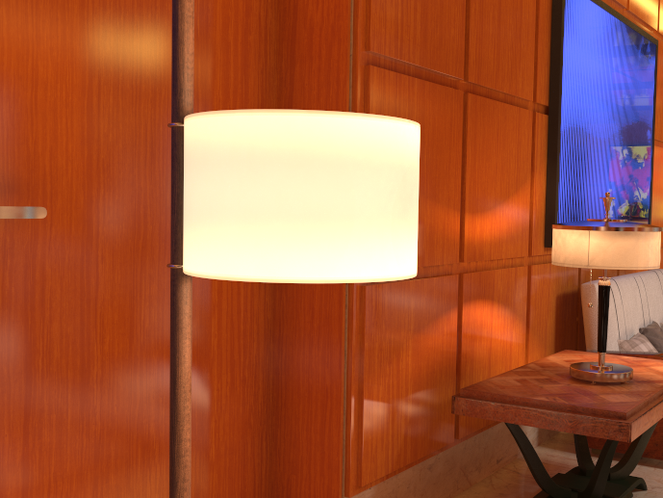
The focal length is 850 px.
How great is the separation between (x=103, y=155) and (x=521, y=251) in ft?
7.83

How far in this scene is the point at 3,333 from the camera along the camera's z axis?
7.71 ft

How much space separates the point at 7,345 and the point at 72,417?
0.32m

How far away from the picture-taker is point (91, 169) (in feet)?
8.42

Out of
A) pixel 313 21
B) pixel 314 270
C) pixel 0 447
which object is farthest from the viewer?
pixel 313 21

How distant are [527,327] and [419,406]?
120cm

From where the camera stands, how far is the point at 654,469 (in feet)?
14.1

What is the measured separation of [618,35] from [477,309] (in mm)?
2434

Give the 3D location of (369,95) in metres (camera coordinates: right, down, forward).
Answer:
(0.14, -0.55, 3.09)

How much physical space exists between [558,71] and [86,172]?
2.83m

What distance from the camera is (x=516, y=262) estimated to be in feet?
14.1

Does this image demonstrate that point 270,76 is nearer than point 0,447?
No

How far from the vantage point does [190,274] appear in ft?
3.41

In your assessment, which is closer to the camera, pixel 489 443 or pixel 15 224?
pixel 15 224

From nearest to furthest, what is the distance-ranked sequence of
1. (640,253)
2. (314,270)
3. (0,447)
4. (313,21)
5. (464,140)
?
(314,270) → (0,447) → (313,21) → (640,253) → (464,140)

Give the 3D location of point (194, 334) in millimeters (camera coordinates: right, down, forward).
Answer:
(-464, 292, 2941)

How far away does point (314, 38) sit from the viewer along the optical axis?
10.3 feet

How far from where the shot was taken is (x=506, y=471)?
4.28 metres

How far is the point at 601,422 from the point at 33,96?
218 cm

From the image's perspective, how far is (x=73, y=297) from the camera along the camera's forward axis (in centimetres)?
253

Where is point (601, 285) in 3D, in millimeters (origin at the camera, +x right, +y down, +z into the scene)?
(1154, 156, 3571)

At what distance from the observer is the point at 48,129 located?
2.44 meters

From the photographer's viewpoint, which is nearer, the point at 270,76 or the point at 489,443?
the point at 270,76
